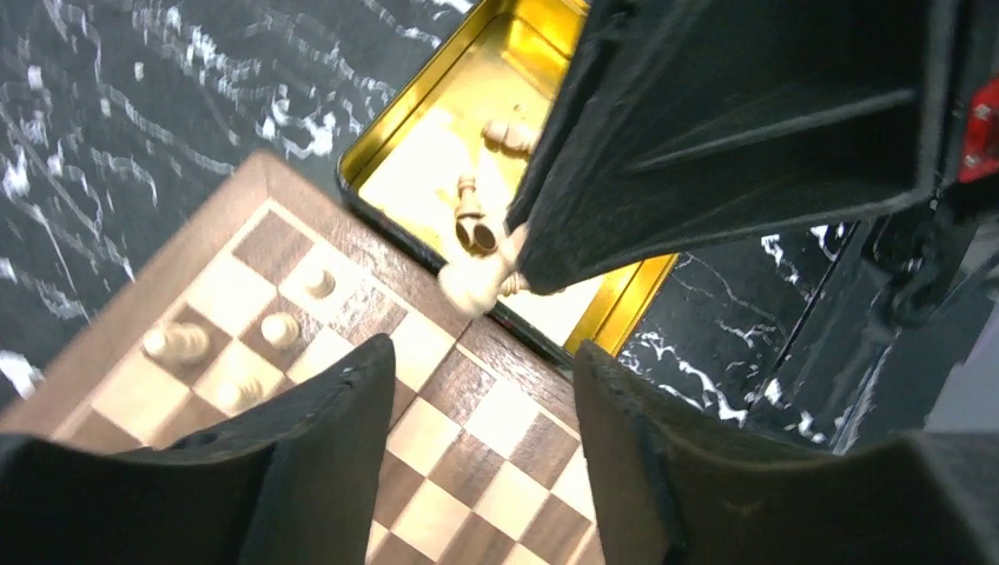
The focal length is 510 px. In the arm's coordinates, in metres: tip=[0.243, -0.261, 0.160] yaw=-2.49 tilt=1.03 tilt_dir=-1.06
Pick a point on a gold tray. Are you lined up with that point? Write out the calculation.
Gold tray: pixel (490, 77)
Spot straight below the gripper: (432, 352)
Offset right in the picture ≈ 0.036 m
Offset up in the picture ≈ 0.170 m
Picture right, in the arm's axes = (cos(yaw), sin(yaw)) = (cos(-2.49), sin(-2.49)) = (-0.795, -0.606)
Picture up, in the arm's axes = (-sin(yaw), cos(yaw)) = (0.606, -0.795)
Move = offset right × picture right + offset up × picture up = 0.036 × (-0.795, -0.606) + 0.170 × (0.606, -0.795) = (0.074, -0.157) m
Target = tip + move = (0.243, -0.261) + (0.074, -0.157) = (0.317, -0.418) m
Distance to move = √(0.074² + (-0.157)²) = 0.174 m
Lined up (within 0.02 m)? 0.174 ≥ 0.02, so no
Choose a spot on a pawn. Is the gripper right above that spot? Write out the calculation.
Pawn: pixel (174, 344)
Spot straight below the gripper: (432, 352)
Offset right in the picture ≈ -0.112 m
Offset up in the picture ≈ 0.002 m
Picture right, in the arm's axes = (cos(yaw), sin(yaw)) = (cos(-2.49), sin(-2.49)) = (-0.795, -0.606)
Picture up, in the arm's axes = (-sin(yaw), cos(yaw)) = (0.606, -0.795)
Move = offset right × picture right + offset up × picture up = -0.112 × (-0.795, -0.606) + 0.002 × (0.606, -0.795) = (0.090, 0.066) m
Target = tip + move = (0.243, -0.261) + (0.090, 0.066) = (0.333, -0.195) m
Distance to move = √(0.090² + 0.066²) = 0.112 m
Lined up (within 0.02 m)? 0.112 ≥ 0.02, so no
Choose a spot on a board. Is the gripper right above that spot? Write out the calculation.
Board: pixel (483, 503)
Spot straight below the gripper: (432, 352)
Offset right in the picture ≈ 0.029 m
Offset up in the picture ≈ -0.077 m
Picture right, in the arm's axes = (cos(yaw), sin(yaw)) = (cos(-2.49), sin(-2.49)) = (-0.795, -0.606)
Picture up, in the arm's axes = (-sin(yaw), cos(yaw)) = (0.606, -0.795)
Move = offset right × picture right + offset up × picture up = 0.029 × (-0.795, -0.606) + (-0.077) × (0.606, -0.795) = (-0.070, 0.044) m
Target = tip + move = (0.243, -0.261) + (-0.070, 0.044) = (0.173, -0.217) m
Distance to move = √((-0.070)² + 0.044²) = 0.083 m
Lined up (within 0.02 m)? 0.083 ≥ 0.02, so no
